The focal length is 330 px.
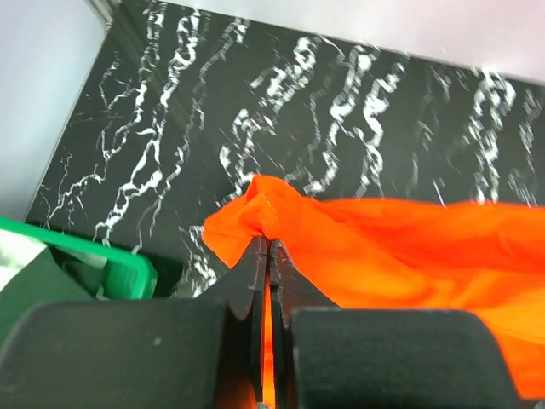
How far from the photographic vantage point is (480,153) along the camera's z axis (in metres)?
0.384

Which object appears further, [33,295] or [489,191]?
[489,191]

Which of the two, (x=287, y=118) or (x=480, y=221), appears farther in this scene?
(x=287, y=118)

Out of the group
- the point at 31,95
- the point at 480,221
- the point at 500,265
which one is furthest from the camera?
the point at 31,95

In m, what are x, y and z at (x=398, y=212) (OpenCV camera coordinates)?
(0.133, 0.005, 0.356)

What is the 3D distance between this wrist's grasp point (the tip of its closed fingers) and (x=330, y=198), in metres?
0.247

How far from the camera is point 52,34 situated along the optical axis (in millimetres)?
411

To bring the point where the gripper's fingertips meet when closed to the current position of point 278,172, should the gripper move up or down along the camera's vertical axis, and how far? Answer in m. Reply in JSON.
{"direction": "up", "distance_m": 0.061}

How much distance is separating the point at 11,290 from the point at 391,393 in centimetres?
41.4

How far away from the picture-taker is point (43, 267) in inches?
13.15

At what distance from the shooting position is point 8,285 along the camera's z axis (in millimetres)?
332

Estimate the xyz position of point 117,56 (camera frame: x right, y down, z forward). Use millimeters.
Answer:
(-210, -203, 441)

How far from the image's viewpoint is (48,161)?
418 mm

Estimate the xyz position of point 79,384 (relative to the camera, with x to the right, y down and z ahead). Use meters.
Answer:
(-0.017, 0.016, 0.029)

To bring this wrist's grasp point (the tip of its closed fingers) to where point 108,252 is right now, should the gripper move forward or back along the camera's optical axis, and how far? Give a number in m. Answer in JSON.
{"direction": "forward", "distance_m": 0.177}

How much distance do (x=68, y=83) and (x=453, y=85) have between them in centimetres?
49.4

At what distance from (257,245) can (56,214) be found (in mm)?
375

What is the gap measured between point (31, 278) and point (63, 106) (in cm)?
23.0

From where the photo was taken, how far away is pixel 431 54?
1.329 ft

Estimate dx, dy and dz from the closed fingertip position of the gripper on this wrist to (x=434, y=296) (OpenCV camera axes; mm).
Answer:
(149, 62, 153)

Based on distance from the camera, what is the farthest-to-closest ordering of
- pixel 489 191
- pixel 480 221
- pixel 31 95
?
pixel 31 95, pixel 489 191, pixel 480 221

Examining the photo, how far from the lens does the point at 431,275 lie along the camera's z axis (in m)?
0.314

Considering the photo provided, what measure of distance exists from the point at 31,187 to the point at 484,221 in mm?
538

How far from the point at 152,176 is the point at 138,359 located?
0.401 metres

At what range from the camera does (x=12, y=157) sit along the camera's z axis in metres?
0.403

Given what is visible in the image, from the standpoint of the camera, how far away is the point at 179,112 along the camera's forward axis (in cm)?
41.9

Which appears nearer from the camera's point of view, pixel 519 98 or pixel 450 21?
pixel 450 21
